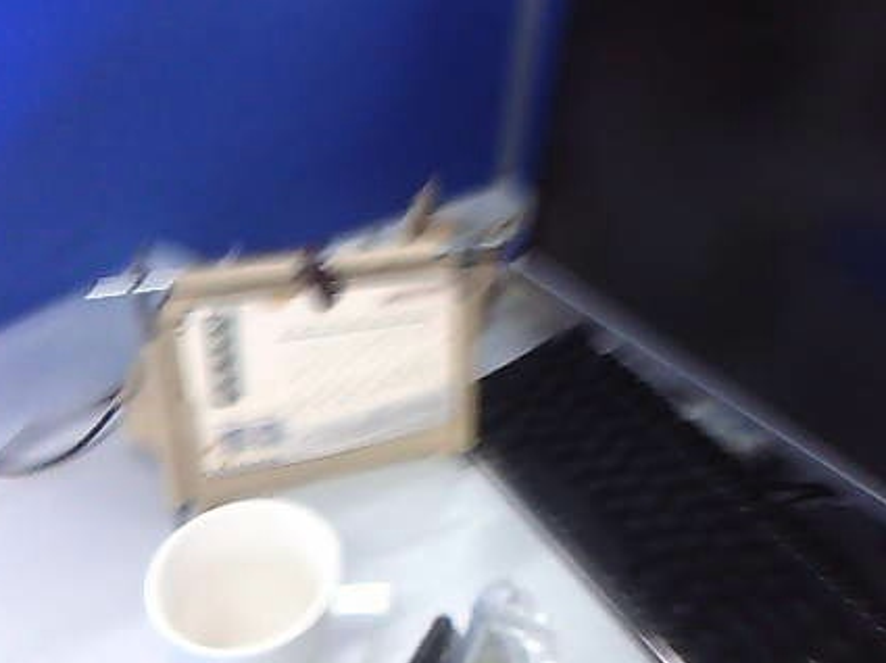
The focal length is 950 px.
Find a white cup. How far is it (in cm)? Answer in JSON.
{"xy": [249, 614], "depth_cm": 47.4}
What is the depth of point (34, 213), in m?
0.643
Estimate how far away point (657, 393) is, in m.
0.689
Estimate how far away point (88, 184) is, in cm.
65.9
